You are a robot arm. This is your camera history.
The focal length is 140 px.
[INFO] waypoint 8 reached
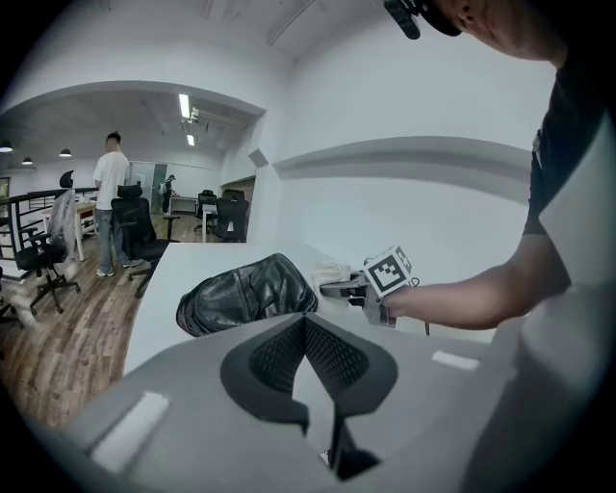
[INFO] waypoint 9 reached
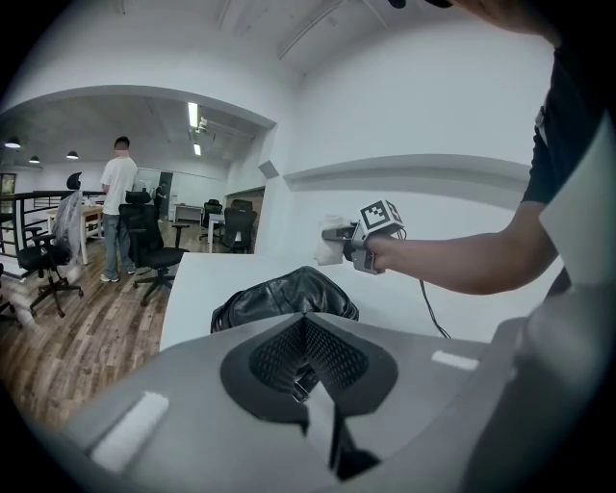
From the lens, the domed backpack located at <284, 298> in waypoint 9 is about 0.395 m away.
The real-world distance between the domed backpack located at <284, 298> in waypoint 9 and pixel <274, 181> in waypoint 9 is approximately 1.636 m.
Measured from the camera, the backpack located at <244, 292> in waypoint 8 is 0.373 m away.
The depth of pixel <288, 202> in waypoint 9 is 1.721 m.
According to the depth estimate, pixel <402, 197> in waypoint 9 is 0.763 m from the camera.
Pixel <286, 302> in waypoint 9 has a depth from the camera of 0.378 m.
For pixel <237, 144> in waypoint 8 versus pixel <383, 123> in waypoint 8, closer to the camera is pixel <383, 123> in waypoint 8.
